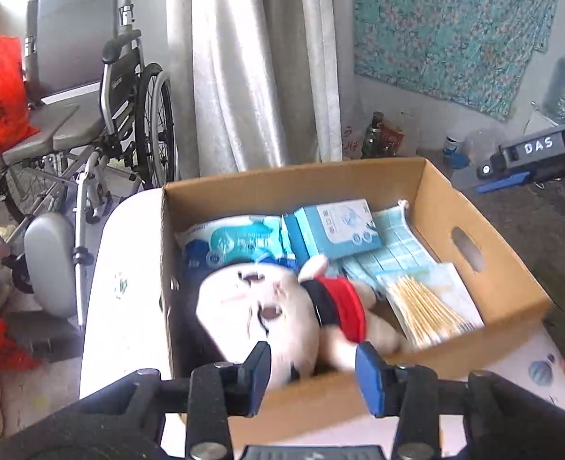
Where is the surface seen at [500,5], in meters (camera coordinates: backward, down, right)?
(-1.213, -1.151, 1.019)

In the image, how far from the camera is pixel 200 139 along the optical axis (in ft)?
3.510

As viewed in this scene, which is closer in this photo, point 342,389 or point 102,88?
point 342,389

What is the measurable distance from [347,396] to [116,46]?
3.115 feet

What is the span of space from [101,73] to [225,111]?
61.2 centimetres

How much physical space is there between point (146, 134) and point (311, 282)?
0.884 m

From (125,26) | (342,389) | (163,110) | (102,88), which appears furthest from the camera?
(163,110)

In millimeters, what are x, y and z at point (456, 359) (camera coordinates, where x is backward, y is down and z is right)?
(-284, 119, 163)

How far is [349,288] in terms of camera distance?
0.351m

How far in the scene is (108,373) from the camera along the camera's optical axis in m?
0.345

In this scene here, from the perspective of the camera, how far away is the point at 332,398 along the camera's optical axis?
0.800 ft

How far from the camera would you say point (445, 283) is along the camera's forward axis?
42.9 centimetres

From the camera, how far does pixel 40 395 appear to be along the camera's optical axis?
73.7 centimetres

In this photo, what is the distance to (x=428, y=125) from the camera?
167.0 cm

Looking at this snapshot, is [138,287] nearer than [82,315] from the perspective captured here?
Yes

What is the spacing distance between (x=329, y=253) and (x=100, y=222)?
592mm

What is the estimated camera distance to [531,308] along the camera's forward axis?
0.283 metres

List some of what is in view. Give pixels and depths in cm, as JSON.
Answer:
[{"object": "pale-blue checked cloth", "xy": [396, 243], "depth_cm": 49.6}, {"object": "white plush toy", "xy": [271, 310], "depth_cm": 29.2}, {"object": "blue-and-white wipes pack", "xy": [235, 243], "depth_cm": 42.7}, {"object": "teal floral fabric", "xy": [450, 16], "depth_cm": 127.1}, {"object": "grey wheelchair", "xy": [74, 100], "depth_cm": 95.2}, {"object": "light-blue carton", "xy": [337, 229], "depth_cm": 44.8}]
